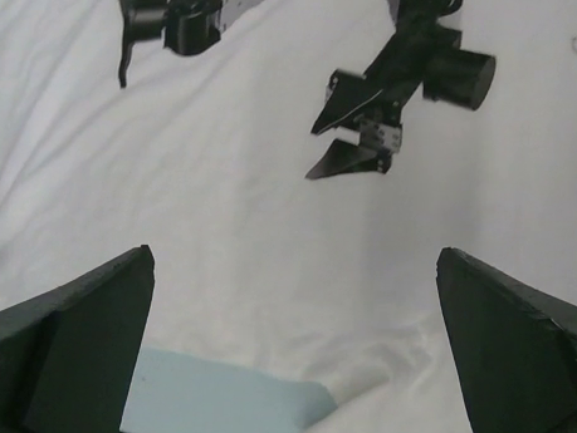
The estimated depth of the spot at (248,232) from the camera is 35.3 cm.
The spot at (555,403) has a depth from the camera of 8.2 cm.
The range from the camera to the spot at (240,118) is 36.2 cm.
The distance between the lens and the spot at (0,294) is 44.7 cm.
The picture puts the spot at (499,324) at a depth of 10.3 cm.
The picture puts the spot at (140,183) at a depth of 39.4 cm.
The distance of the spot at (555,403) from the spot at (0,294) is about 47.7 cm.
